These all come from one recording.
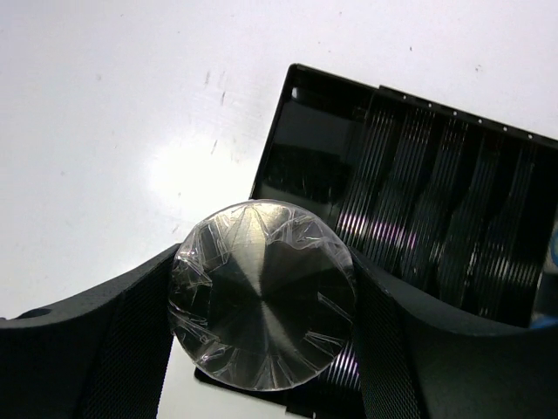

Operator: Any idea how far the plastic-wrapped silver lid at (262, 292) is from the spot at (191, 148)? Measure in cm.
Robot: 30.0 cm
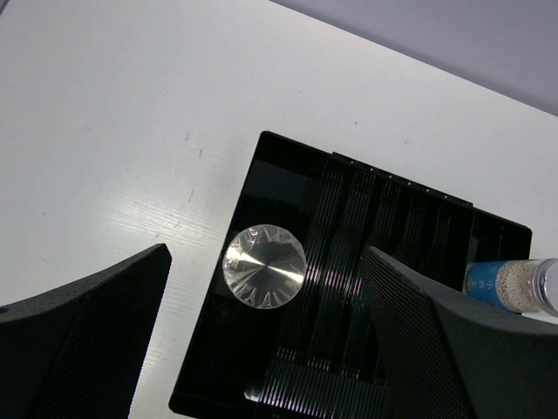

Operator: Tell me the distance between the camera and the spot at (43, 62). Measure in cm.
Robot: 43.5 cm
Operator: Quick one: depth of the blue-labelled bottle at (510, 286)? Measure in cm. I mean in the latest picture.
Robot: 36.4 cm
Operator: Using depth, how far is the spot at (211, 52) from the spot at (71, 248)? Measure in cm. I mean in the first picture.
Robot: 26.8 cm
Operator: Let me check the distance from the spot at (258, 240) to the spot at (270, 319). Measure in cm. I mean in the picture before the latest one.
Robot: 2.7 cm
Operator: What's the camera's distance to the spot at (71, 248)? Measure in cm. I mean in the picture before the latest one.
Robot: 37.1 cm
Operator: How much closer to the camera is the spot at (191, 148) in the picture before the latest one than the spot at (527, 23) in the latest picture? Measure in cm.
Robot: 6.1 cm
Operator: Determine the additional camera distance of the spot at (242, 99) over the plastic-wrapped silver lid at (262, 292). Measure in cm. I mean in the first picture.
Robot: 27.3 cm
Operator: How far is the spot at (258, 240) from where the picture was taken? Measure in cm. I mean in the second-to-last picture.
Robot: 11.3 cm
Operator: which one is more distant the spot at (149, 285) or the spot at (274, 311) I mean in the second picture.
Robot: the spot at (274, 311)
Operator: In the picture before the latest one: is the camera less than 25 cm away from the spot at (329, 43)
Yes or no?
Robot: no
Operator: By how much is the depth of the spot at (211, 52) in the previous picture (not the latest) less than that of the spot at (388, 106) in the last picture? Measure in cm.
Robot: 12.0 cm
